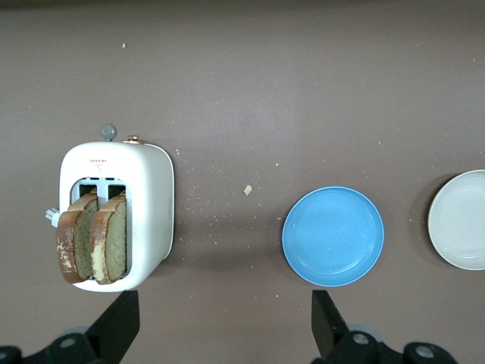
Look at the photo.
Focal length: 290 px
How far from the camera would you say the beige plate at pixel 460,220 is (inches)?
22.7

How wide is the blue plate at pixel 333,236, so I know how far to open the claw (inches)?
7.8

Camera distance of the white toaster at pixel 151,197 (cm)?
43.8

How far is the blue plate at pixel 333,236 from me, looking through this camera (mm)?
582

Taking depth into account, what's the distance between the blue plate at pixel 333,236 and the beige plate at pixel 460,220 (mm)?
254

